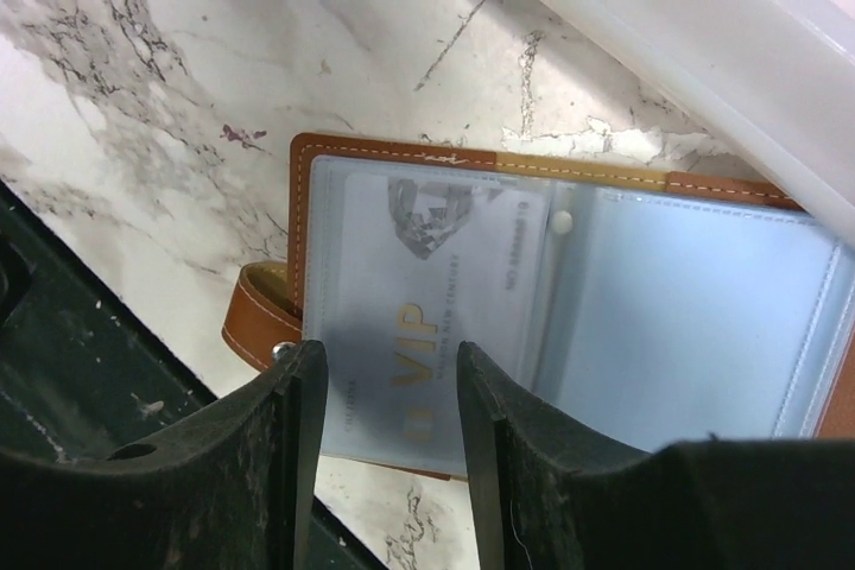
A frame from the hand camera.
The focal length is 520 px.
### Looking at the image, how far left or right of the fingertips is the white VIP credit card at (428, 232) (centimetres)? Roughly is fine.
Something like 1 cm right.

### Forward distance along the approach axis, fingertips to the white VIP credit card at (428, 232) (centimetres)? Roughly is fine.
Roughly 2 cm ahead of the tips.

